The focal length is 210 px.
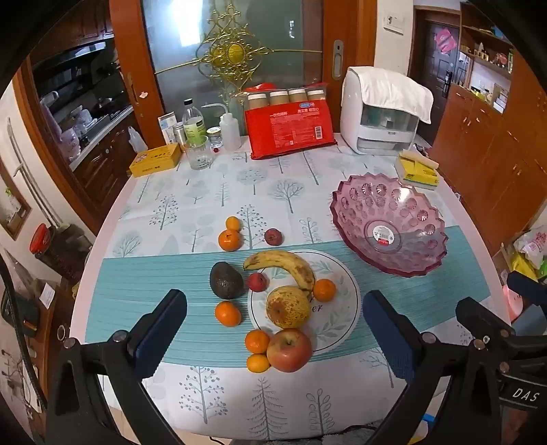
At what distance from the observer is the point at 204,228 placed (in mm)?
466

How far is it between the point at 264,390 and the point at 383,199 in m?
0.483

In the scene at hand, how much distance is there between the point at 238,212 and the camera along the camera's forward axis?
49.3 centimetres

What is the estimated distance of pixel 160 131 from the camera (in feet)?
2.263

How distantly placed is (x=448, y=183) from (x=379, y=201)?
2.008m

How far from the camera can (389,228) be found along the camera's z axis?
1.448ft

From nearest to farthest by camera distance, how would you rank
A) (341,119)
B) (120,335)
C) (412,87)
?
(120,335), (412,87), (341,119)

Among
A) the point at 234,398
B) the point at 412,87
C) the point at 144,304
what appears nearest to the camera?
the point at 234,398

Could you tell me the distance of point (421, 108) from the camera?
0.455 meters

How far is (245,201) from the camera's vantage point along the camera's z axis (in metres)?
0.514

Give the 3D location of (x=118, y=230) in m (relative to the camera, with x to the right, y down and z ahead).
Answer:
(-0.433, -0.004, 0.479)

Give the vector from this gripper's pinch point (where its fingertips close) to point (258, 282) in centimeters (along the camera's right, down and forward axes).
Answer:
(-2.3, 5.1, 22.1)

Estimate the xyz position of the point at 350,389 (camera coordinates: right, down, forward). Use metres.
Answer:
(0.125, 0.252, 0.251)

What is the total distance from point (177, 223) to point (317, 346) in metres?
0.411

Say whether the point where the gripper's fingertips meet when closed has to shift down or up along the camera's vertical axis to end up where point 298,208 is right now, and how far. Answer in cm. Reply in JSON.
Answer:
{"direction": "up", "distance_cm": 8.9}

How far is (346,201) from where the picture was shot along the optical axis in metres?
0.439

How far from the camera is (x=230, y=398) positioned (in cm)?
25.3

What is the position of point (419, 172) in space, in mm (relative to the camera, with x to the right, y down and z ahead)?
(442, -180, 499)

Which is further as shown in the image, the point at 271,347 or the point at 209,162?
the point at 209,162

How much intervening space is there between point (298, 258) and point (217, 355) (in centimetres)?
22.3

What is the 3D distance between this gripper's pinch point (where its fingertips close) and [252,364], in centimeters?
21.5

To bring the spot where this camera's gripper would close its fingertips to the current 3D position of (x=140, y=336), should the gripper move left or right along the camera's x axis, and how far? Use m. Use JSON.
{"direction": "left", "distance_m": 0.055}

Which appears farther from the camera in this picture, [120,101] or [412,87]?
[120,101]

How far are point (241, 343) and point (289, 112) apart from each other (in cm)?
59.7

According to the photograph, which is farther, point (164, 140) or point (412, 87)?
point (164, 140)

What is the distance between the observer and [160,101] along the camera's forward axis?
59.2cm

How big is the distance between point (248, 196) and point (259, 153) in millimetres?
165
